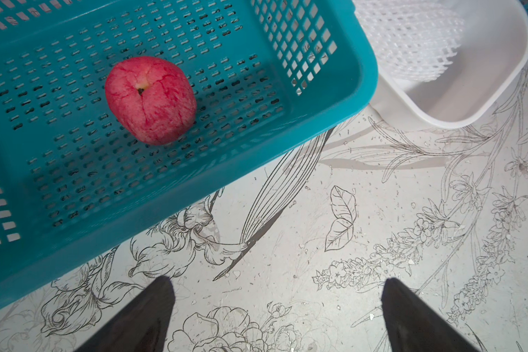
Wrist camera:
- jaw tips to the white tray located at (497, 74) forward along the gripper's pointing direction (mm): 183
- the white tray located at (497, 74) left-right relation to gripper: right
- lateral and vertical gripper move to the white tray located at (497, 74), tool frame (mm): 221 right, then 53 up
